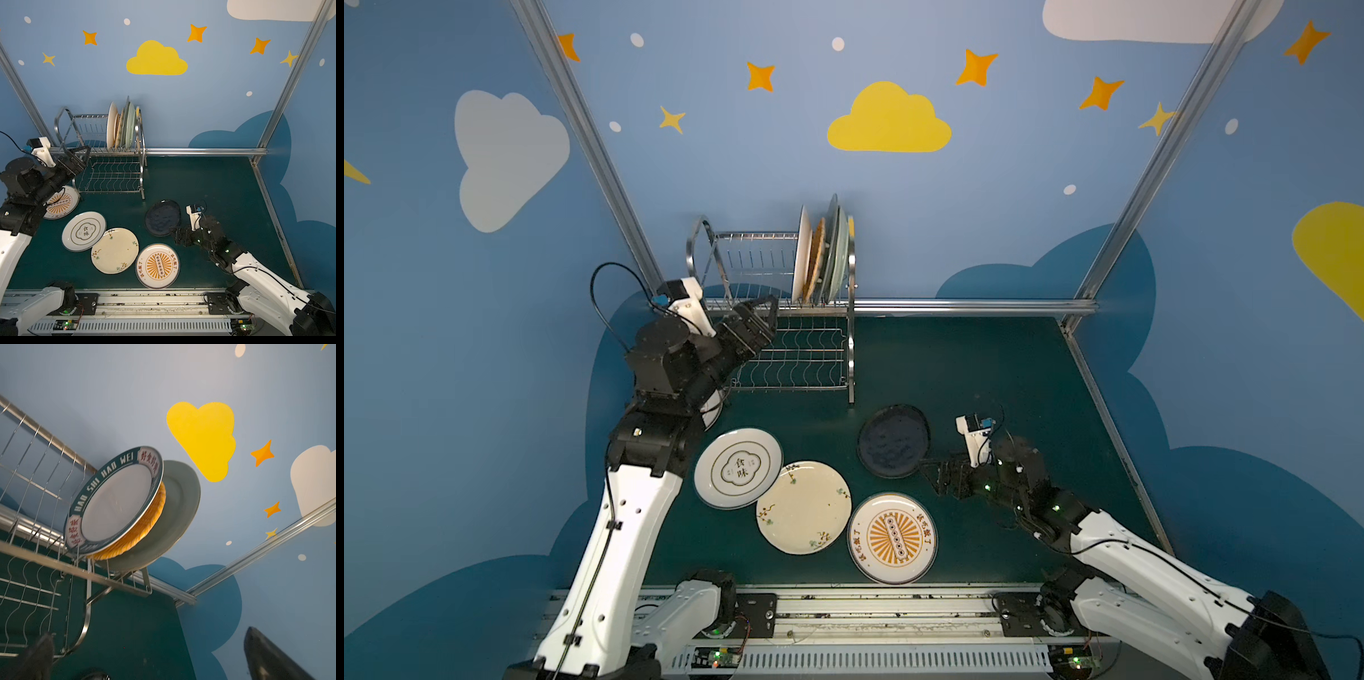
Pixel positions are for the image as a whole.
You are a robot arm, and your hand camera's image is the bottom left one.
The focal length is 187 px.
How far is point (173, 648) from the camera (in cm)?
78.8
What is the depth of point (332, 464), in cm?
61.3
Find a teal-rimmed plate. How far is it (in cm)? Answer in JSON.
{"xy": [115, 501], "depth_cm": 31.8}
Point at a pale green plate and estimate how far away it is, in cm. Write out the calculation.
Location: (184, 506)
Opposite edges: (123, 574), (192, 469)
Size in pixels = √((192 - 123)² + (574 - 469)²) = 126 px
Actual size ≈ 19.4 cm
Distance from the camera = focal length · actual size / size in pixels = 187 · 19.4 / 126 = 28.8 cm
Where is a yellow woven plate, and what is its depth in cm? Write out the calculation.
Location: (155, 515)
Opposite edges: (103, 559), (165, 495)
Size in pixels = √((165 - 103)² + (559 - 495)²) = 89 px
Actual size ≈ 12.9 cm
Distance from the camera = focal length · actual size / size in pixels = 187 · 12.9 / 89 = 27.1 cm
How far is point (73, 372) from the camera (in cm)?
34.4
